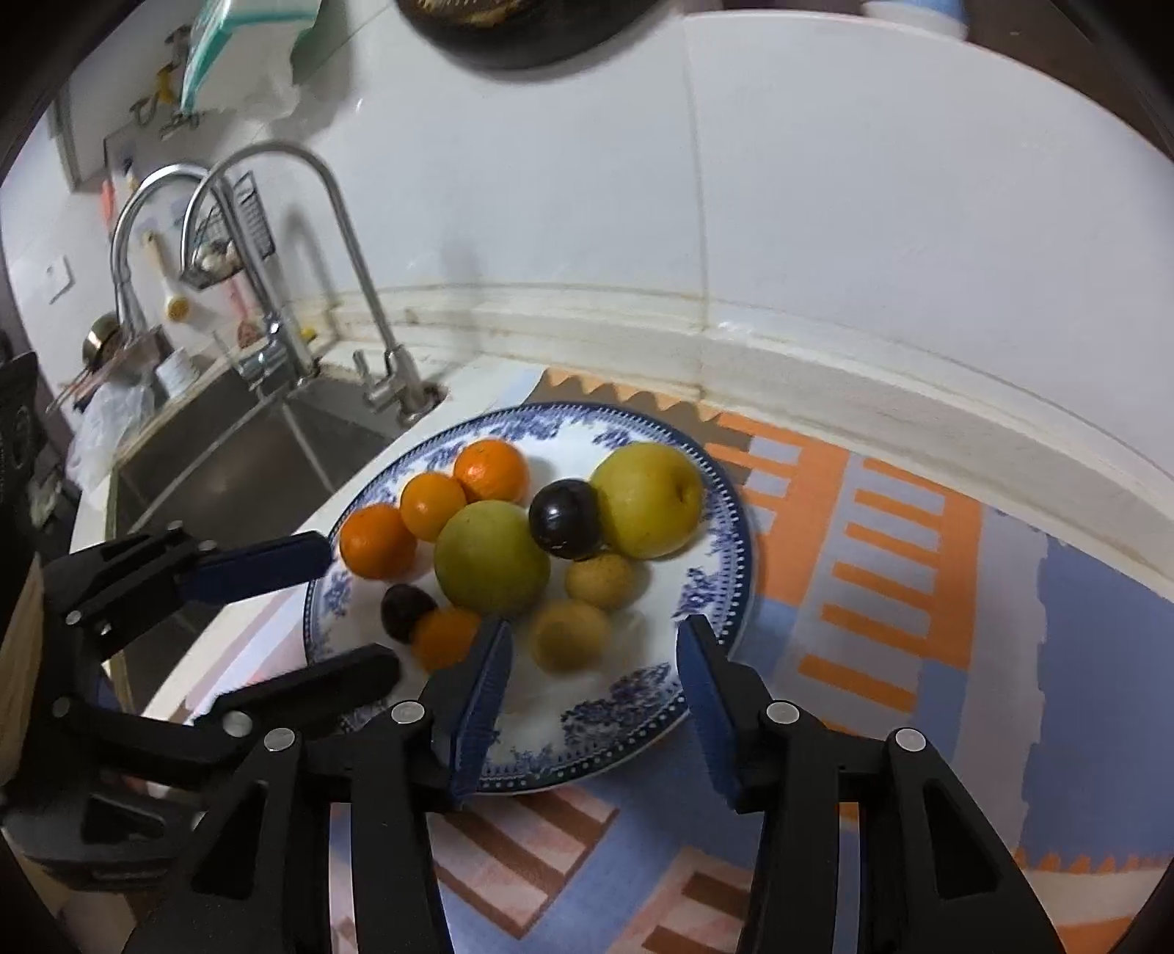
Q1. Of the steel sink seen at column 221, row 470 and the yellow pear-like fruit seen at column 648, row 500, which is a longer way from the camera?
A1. The steel sink

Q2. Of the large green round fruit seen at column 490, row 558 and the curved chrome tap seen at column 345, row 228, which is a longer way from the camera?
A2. The curved chrome tap

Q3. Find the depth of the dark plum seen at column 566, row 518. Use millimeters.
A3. About 163 millimeters

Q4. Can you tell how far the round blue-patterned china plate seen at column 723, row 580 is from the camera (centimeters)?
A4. About 17.2 centimeters

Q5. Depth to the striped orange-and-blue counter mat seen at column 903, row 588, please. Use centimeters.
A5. About 16.5 centimeters

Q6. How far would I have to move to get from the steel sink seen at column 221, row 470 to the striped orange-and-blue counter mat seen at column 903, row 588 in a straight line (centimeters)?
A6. About 59.9 centimeters

